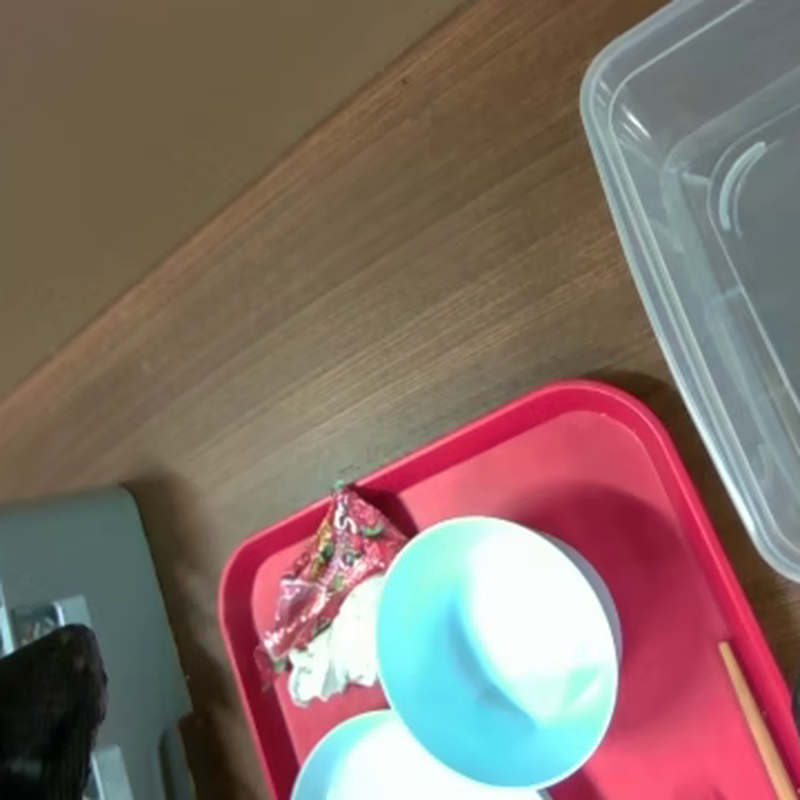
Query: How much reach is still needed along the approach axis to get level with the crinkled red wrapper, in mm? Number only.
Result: 254
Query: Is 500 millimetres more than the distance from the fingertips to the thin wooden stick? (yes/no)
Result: Yes
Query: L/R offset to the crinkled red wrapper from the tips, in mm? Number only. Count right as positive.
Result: -56
